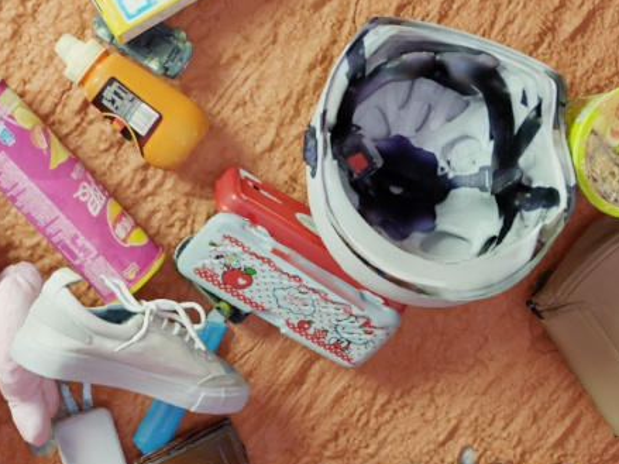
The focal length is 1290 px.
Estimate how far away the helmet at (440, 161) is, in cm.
110.3
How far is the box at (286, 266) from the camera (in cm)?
115.6
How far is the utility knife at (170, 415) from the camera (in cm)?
119.6
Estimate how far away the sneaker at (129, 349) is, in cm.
109.9
